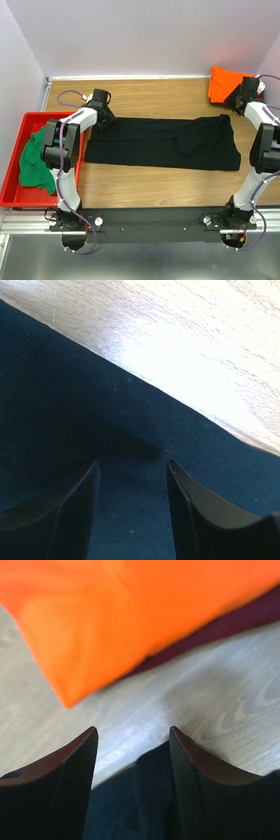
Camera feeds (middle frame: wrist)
Prompt: What is the depth value of the cloth at (44, 422)?
A. 2.9 cm
B. 28.6 cm
C. 6.3 cm
D. 13.4 cm
Response: D.

Prompt: What is the depth value of point (258, 435)?
A. 18.5 cm
B. 8.6 cm
C. 4.0 cm
Response: A.

Prompt: What is the depth value of point (70, 415)?
A. 22.1 cm
B. 13.6 cm
Response: B.

Prompt: What is the depth value of point (214, 388)?
A. 7.6 cm
B. 16.0 cm
Response: B.

Prompt: What is the depth value of point (173, 474)?
A. 12.3 cm
B. 6.4 cm
C. 23.5 cm
Response: A.

